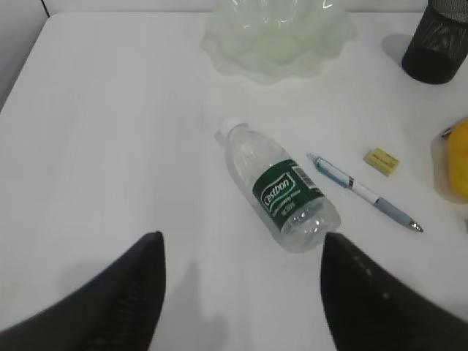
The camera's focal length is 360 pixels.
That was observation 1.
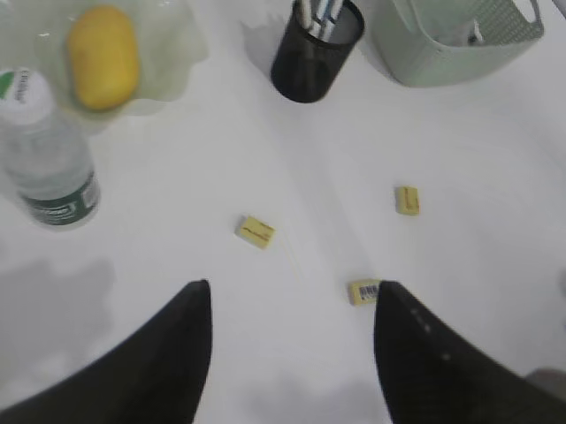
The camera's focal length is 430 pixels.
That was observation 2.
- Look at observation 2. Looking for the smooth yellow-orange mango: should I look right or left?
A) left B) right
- A)
